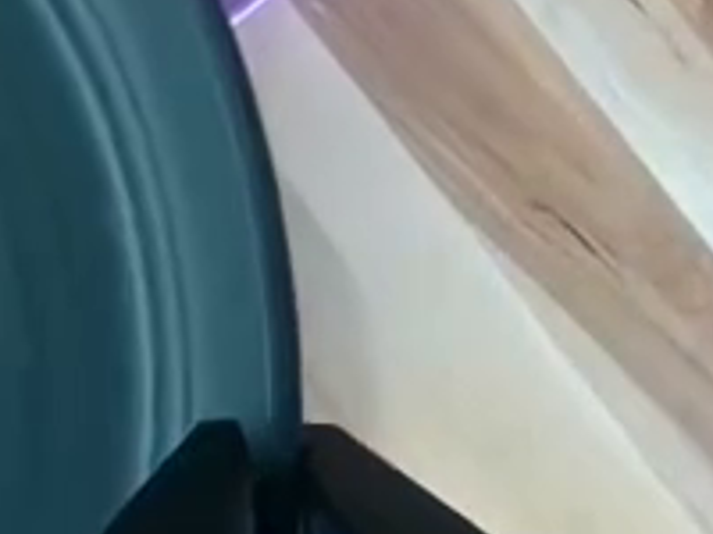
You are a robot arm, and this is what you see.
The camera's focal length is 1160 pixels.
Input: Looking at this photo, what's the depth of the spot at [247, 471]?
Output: 3.7 inches
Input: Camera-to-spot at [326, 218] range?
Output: 12.3 inches
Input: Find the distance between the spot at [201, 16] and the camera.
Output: 4.5 inches
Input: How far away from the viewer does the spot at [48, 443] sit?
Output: 5.2 inches
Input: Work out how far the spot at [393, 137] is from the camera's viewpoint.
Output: 11.7 inches
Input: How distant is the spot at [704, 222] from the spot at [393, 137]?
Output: 3.0 inches
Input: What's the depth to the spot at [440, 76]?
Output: 11.4 inches
